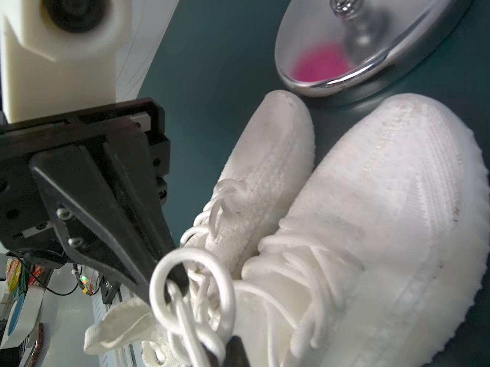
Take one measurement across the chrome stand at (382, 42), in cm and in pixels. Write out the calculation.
Real span ~ 13.3 cm
Edges: (276, 42), (440, 42)
Span in the image = 440 - 276 = 164 px
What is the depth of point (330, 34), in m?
0.21
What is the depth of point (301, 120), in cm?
20.3
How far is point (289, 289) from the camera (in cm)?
13.0
